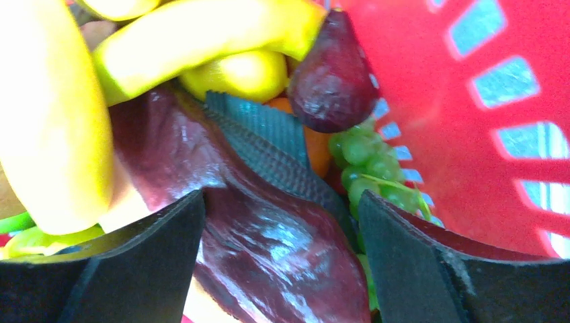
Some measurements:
For the gripper to distance itself from the banana @ x=56, y=140, does it need to move left or right?
1. right 2. left
1.
To be at the banana @ x=56, y=140, must the orange @ x=319, y=164 go farther from the camera or closer to it?
1. closer 2. farther
1.
which direction should the gripper slide sideways so it gets farther from the orange @ x=319, y=164?
1. right 2. left
2.
